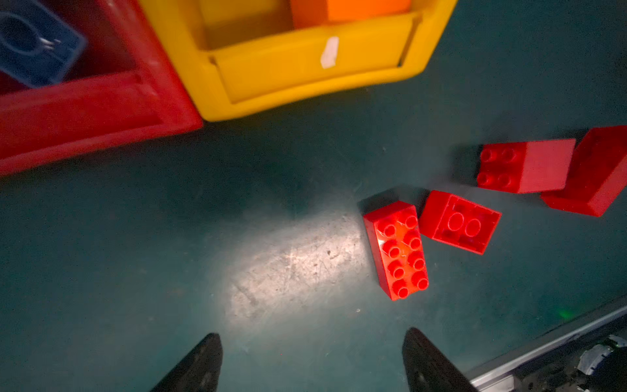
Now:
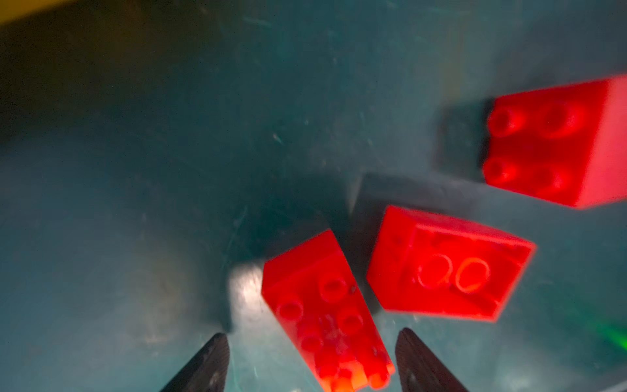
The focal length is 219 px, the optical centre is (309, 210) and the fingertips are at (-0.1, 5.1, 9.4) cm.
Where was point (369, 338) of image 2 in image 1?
[422, 256]
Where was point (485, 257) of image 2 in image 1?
[479, 218]
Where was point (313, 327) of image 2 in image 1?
[398, 244]
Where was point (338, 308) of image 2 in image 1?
[411, 234]
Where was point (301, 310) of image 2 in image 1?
[394, 231]
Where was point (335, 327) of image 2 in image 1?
[406, 247]
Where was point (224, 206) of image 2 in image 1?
[351, 180]
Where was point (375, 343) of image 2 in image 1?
[424, 260]
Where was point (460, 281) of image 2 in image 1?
[467, 231]
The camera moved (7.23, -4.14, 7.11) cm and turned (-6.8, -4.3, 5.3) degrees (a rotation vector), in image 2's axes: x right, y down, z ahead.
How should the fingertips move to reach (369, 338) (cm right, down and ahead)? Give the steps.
In image 1: (422, 256)
Lens distortion: small
Corrected for the turn = (422, 256) rotated by (6.8, 4.3, -5.3) degrees = (444, 219)
Shift in y = 219 - 338 = -119 px
Pixels from centre = 219 - 210 = 9 px
Depth = (focal length * move down - pixels from centre * move ahead) / shift = (219 * (-4.14) - 9 * 7.11) / (-119) = (-906.66 - 63.99) / (-119) = -970.65 / (-119) = 8.2 cm
Right of the camera ~ 2.2 cm
Down from the camera ~ 4.4 cm
From the fingertips = (right, down, depth) - fingertips = (2.2, 4.4, 8.2) - (-0.1, 5.1, 9.4) = (2.3, -0.7, -1.2) cm
Between the fingers? maybe
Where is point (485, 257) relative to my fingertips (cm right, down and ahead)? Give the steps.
In image 1: (479, 218)
Lens distortion: small
Corrected for the turn = (479, 218) rotated by (6.8, 4.3, -5.3) degrees = (507, 174)
Shift in y = 174 - 257 = -83 px
Pixels from centre = 174 - 210 = -36 px
Depth = (focal length * move down - pixels from centre * move ahead) / shift = (219 * (-4.14) - (-36) * 7.11) / (-83) = (-906.66 - (-255.96)) / (-83) = -650.7 / (-83) = 7.8 cm
Right of the camera ~ 6.3 cm
Down from the camera ~ 1.5 cm
From the fingertips = (right, down, depth) - fingertips = (6.3, 1.5, 7.8) - (-0.1, 5.1, 9.4) = (6.4, -3.6, -1.6) cm
Between the fingers? no
